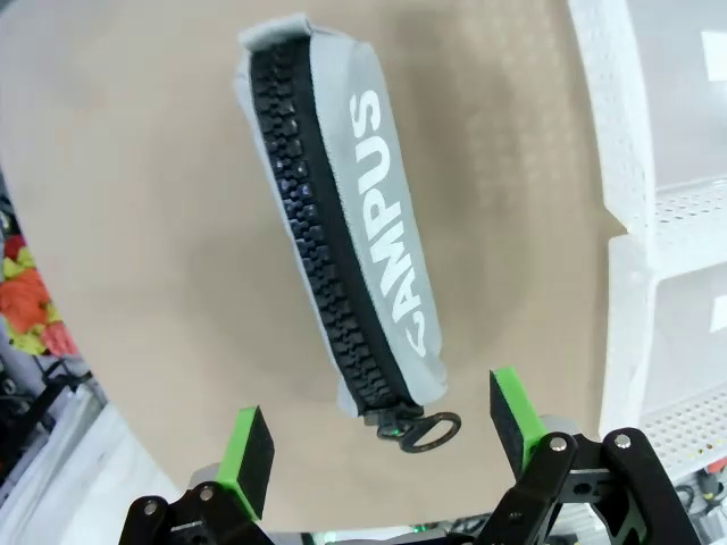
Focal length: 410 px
Measured from the camera, the farther of the point at (x=381, y=64) and the point at (x=596, y=296) is the point at (x=596, y=296).
Between the point at (x=507, y=313) and the point at (x=124, y=469), the one that lies farther from the camera is the point at (x=124, y=469).
Seen from the camera, the point at (x=228, y=324) lies at a depth of 28.0 centimeters.
The point at (x=16, y=424) sits deeper in the scene than the point at (x=551, y=94), by 93.5 centimeters.
